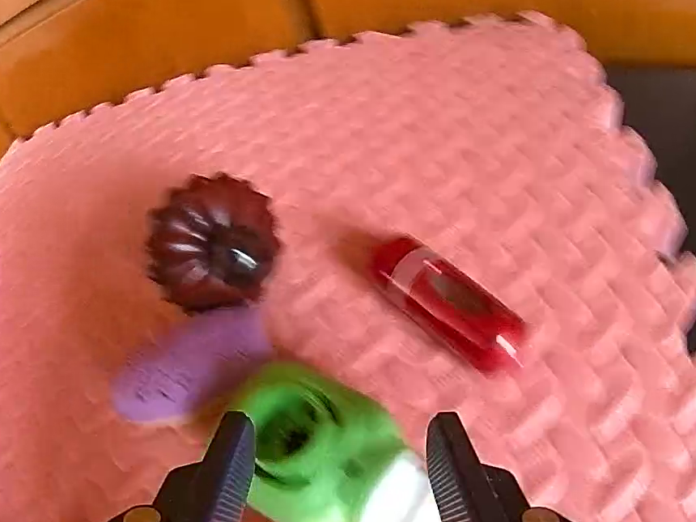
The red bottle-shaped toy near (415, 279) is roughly 2.5 cm across.
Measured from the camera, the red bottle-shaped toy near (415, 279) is 18.5 cm away.
